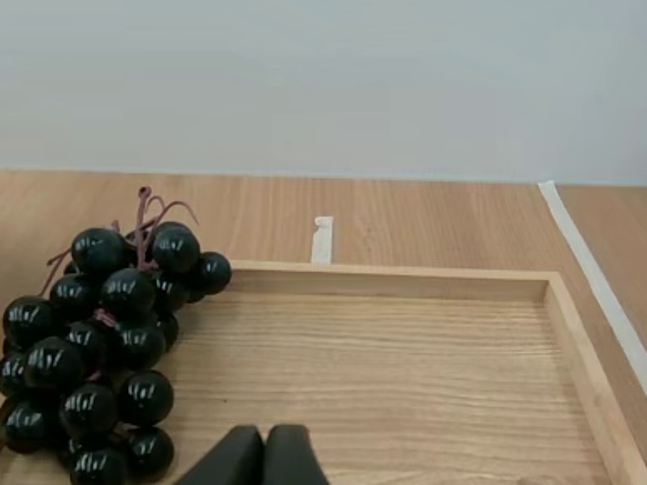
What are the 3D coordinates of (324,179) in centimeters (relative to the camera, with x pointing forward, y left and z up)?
(48.4, -0.1, 4.6)

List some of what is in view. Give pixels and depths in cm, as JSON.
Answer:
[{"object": "grapes", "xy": [105, 357], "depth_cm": 25.9}, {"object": "wooden tray", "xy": [471, 407], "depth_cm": 28.1}]

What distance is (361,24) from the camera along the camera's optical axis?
0.427 metres

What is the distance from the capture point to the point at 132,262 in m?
0.293

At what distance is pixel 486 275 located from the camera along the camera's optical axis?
34.2 centimetres

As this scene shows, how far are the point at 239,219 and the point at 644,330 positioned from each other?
0.839ft

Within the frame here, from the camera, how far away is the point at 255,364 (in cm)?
30.4

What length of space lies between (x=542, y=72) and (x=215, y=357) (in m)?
0.293

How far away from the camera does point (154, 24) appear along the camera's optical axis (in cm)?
43.3

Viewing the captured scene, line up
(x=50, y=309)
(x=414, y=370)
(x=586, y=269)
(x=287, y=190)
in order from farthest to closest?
(x=287, y=190) > (x=586, y=269) > (x=414, y=370) > (x=50, y=309)

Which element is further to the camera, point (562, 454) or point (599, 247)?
point (599, 247)

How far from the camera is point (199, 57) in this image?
1.452 ft

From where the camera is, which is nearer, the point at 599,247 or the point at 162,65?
the point at 599,247

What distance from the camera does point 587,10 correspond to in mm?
416

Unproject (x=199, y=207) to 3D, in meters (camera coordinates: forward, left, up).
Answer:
(0.448, 0.085, 0.023)

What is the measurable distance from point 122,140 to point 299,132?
12.9 cm

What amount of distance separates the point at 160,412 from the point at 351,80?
28.1 cm

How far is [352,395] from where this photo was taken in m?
0.287
